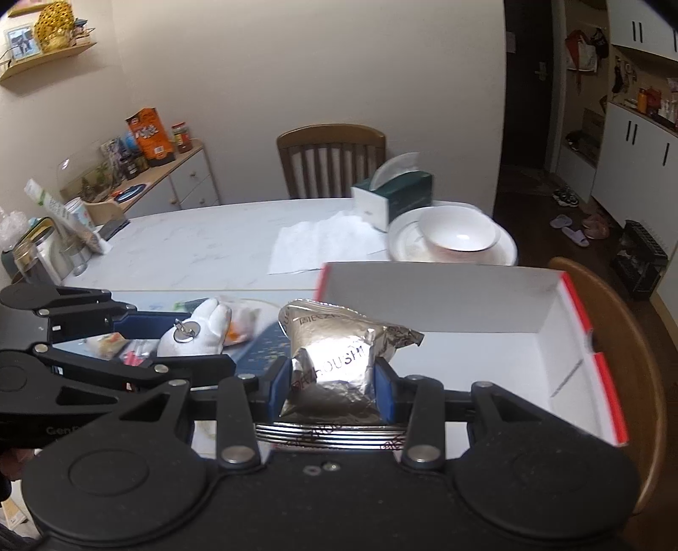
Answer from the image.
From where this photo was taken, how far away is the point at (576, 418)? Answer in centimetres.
22.1
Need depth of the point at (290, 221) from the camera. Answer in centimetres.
62.8
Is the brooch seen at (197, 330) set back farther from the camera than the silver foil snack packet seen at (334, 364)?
yes
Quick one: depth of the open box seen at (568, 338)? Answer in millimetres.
267
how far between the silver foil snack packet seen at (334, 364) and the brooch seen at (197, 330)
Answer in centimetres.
8.6
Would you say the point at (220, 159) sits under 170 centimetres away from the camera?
yes
